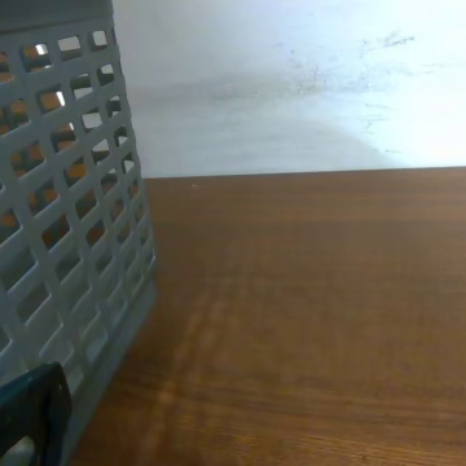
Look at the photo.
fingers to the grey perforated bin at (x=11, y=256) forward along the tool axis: 0.109 meters
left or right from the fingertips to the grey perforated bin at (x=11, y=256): left
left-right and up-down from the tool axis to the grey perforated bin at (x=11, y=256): 0.132 meters left and 0.029 meters down
